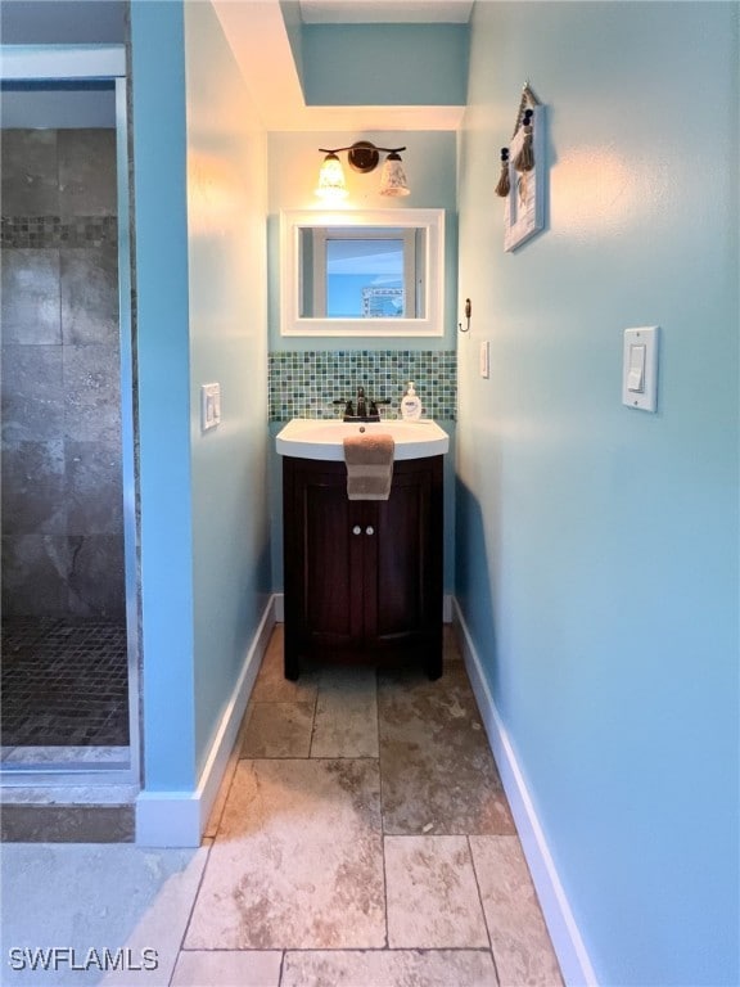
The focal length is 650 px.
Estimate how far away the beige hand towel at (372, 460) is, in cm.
214.5
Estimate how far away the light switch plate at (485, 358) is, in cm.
214.5
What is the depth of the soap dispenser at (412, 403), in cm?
277.0
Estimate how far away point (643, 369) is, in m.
0.903
